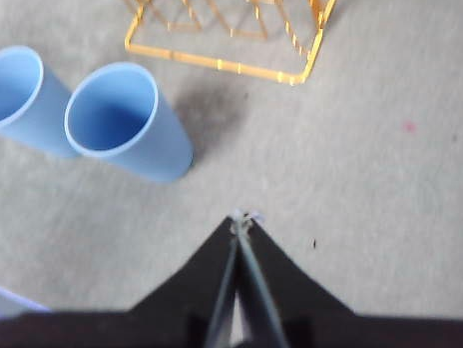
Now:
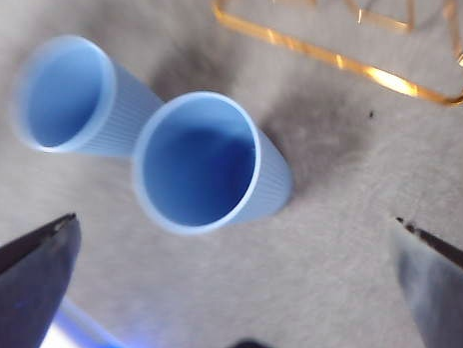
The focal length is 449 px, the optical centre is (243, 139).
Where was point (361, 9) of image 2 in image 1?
[232, 28]
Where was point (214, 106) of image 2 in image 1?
[125, 79]
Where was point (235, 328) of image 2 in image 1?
[155, 270]
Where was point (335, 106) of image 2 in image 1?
[220, 94]
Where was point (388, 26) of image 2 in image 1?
[251, 38]
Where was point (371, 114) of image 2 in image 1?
[246, 95]
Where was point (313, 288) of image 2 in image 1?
[214, 224]
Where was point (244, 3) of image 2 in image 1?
[148, 35]
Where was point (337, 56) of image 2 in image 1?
[218, 60]
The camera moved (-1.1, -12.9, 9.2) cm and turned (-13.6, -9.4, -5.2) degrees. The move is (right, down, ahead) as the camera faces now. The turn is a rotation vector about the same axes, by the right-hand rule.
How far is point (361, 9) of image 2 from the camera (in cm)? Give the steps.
Match in image 1: (232, 28)
Lens distortion: small
With the camera's turn undone = (232, 28) rotated by (13.6, 9.4, 5.2) degrees = (325, -94)
Disparity in y = -94 - 9 = -103 px
Pixels from centre = -94 - 139 = -233 px
Depth = (focal length * move down - pixels from centre * move ahead) / disparity = (449 * (-12.9) - (-233) * 9.2) / (-103) = (-5792.1 - (-2143.6)) / (-103) = -3648.5 / (-103) = 35.4 cm
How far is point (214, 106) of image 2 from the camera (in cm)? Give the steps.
Match in image 1: (125, 79)
Lens distortion: small
With the camera's turn undone = (125, 79) rotated by (13.6, 9.4, 5.2) degrees = (207, -40)
Disparity in y = -40 - 106 = -146 px
Pixels from centre = -40 - 139 = -179 px
Depth = (focal length * move down - pixels from centre * move ahead) / disparity = (449 * (-12.9) - (-179) * 9.2) / (-146) = (-5792.1 - (-1646.8)) / (-146) = -4145.3 / (-146) = 28.4 cm
